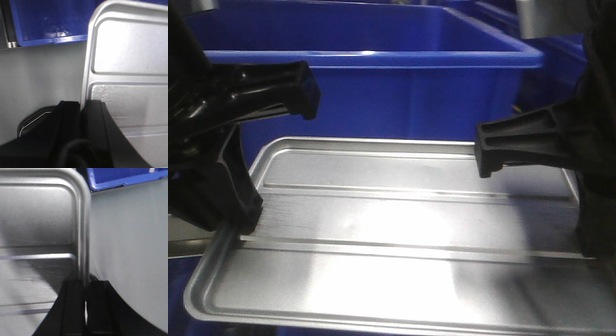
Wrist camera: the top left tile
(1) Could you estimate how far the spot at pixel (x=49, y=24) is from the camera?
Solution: Looks like 799 millimeters.
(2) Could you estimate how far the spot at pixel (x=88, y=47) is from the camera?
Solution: Looks like 122 millimeters.
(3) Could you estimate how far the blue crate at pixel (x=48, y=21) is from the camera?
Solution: Looks like 791 millimeters.
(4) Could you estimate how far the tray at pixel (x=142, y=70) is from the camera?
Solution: Looks like 134 millimeters.
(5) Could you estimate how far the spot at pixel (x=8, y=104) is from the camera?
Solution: Looks like 905 millimeters.
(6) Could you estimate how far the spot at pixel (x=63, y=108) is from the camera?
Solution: Looks like 108 millimeters.
